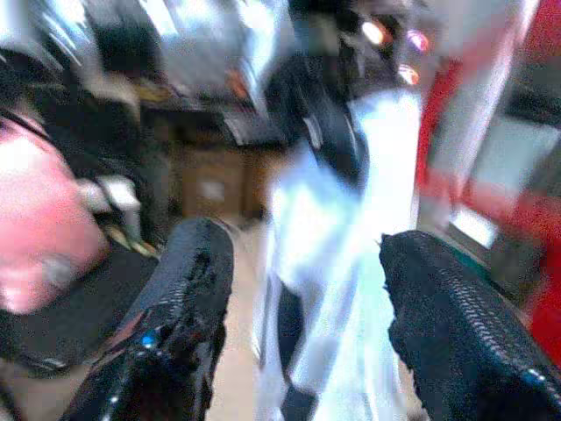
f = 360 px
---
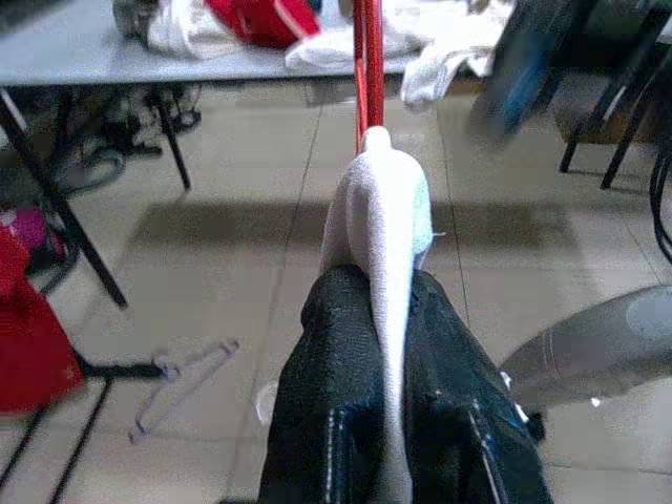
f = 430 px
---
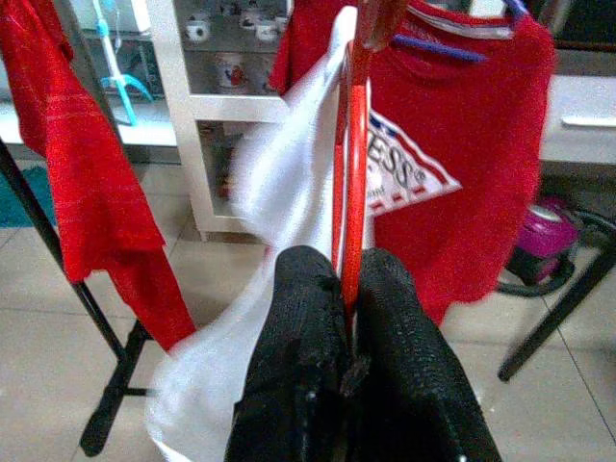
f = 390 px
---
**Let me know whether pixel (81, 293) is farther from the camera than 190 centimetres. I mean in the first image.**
No

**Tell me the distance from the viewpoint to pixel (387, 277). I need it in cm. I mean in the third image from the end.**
9.9 centimetres

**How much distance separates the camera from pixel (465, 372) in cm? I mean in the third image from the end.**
6.2 centimetres

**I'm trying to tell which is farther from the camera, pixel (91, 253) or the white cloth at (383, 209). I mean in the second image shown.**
Pixel (91, 253)

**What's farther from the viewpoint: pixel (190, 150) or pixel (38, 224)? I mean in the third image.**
Pixel (190, 150)

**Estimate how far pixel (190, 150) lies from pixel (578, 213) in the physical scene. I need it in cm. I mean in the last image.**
110.4 centimetres

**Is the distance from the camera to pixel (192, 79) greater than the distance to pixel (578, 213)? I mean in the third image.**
No

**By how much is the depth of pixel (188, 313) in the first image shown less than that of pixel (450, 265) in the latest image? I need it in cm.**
42.3 centimetres

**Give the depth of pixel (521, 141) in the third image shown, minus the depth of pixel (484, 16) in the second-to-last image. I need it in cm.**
-32.5 centimetres

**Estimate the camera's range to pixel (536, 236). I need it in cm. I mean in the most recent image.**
103.6 centimetres

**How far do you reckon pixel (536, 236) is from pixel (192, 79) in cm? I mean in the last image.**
97.9 centimetres

